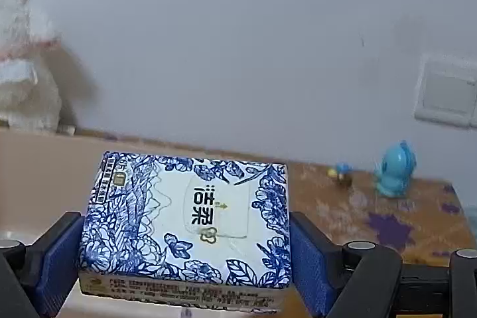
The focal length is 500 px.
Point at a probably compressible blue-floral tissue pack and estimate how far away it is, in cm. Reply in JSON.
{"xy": [175, 231], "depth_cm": 13.0}
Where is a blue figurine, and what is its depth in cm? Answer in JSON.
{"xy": [396, 168], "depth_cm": 59.1}
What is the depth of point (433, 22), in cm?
59.4
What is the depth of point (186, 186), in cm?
14.0
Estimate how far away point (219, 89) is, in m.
0.697
